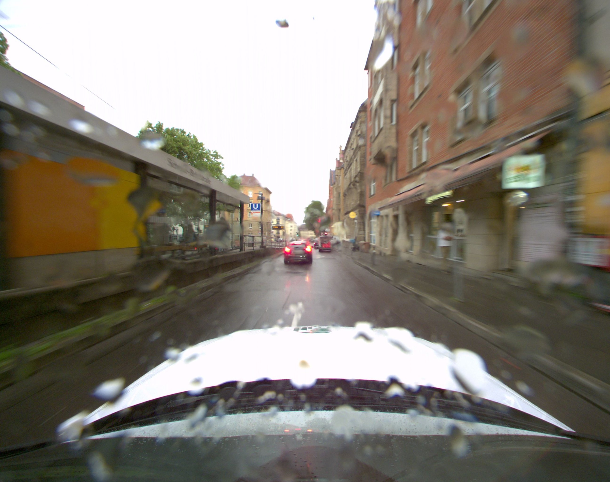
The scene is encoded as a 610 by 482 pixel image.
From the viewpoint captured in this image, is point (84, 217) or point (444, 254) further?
point (444, 254)

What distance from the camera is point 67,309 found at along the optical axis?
3450 mm

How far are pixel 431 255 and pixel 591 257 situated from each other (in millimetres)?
6623

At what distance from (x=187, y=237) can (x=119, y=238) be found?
3.02m

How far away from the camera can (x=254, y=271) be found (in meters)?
11.4

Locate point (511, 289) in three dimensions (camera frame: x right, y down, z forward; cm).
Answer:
(503, 124, 569)

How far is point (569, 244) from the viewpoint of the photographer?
14.2 feet

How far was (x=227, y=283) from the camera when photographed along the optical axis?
8.42 meters

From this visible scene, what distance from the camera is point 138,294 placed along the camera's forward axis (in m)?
4.93

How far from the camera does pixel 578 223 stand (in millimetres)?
4314

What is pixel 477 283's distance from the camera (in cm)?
644

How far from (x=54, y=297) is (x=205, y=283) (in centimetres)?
425

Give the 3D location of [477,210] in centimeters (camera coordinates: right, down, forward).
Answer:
(523, -91, 711)

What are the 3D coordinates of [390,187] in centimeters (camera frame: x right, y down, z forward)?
(551, -351, 1557)

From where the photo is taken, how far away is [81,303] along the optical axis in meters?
3.65

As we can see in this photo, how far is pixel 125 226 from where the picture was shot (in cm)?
465

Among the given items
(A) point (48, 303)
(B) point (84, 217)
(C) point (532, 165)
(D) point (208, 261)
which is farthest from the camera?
(D) point (208, 261)

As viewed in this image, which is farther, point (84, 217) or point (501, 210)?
point (501, 210)

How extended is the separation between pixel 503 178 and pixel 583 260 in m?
2.10

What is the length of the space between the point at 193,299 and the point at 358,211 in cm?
2220

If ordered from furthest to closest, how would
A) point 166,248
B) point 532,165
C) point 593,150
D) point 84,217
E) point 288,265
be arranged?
point 288,265
point 166,248
point 532,165
point 593,150
point 84,217

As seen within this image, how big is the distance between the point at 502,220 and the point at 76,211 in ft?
32.6

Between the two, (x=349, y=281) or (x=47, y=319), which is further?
(x=349, y=281)
